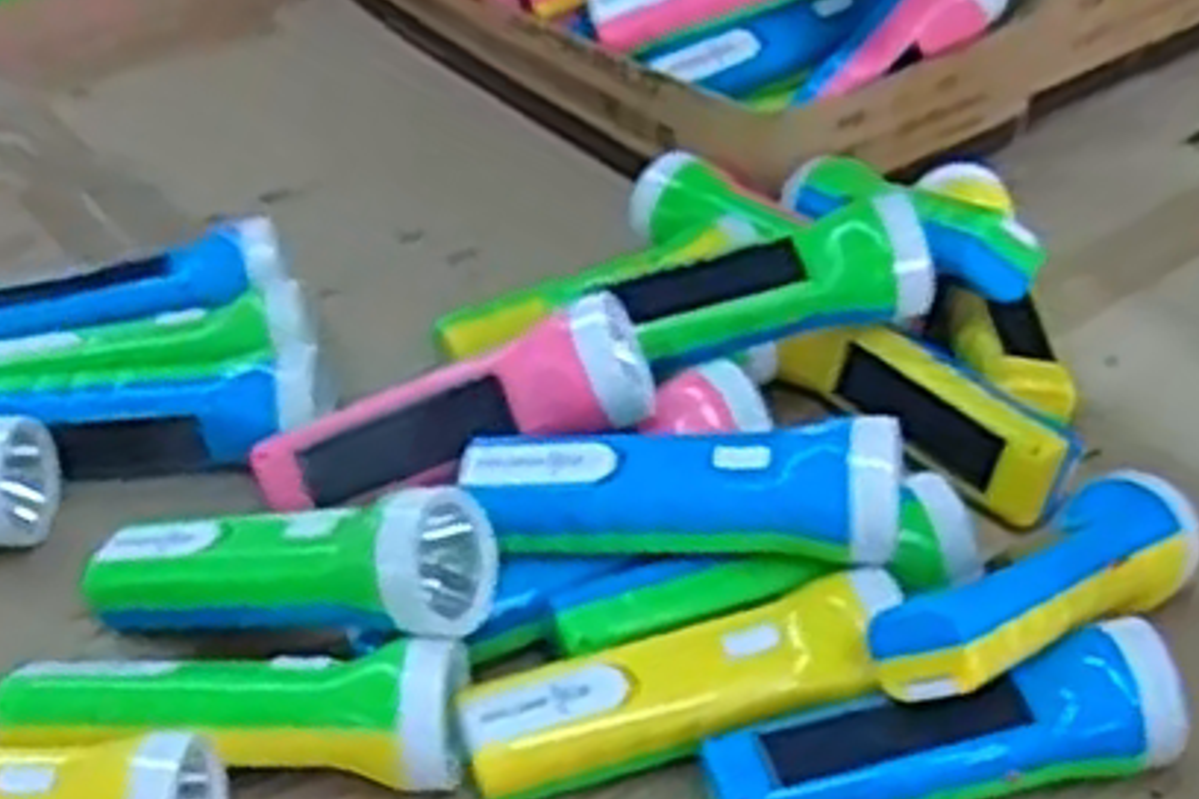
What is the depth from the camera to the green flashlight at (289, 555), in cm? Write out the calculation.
Edge pixels: (86, 561), (499, 561)
Physical span across the view ≈ 15.6 cm
Span in the image = 499 − 86 = 413 px
Focal length ≈ 1680 px
Depth = focal length × physical span ÷ span in the image = 1680 × 15.6 ÷ 413 = 63.5 cm
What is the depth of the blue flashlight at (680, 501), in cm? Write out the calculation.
Edge pixels: (455, 484), (903, 484)
Physical span across the view ≈ 16.5 cm
Span in the image = 903 − 455 = 448 px
Depth = focal length × physical span ÷ span in the image = 1680 × 16.5 ÷ 448 = 61.9 cm
